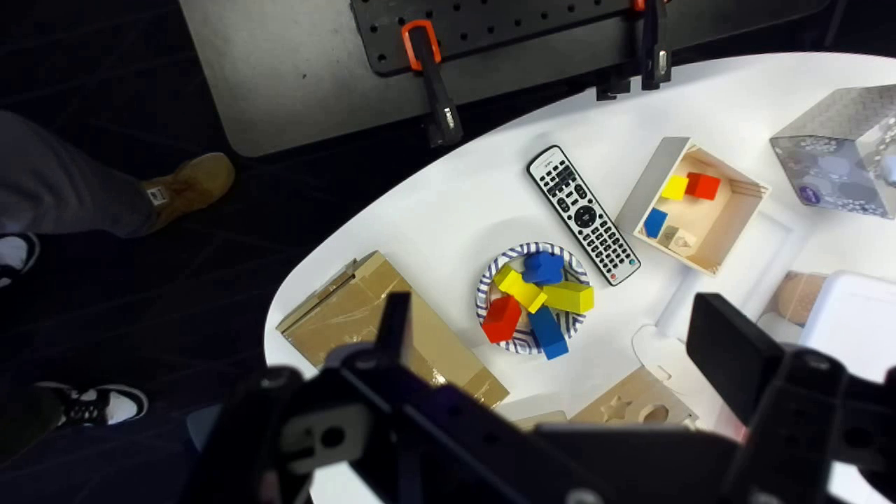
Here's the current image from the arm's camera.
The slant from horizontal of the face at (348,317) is 10°.
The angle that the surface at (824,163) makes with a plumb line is 0°.
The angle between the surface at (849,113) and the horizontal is 90°.
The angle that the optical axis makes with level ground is 75°.
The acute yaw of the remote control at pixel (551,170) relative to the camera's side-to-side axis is 52°.
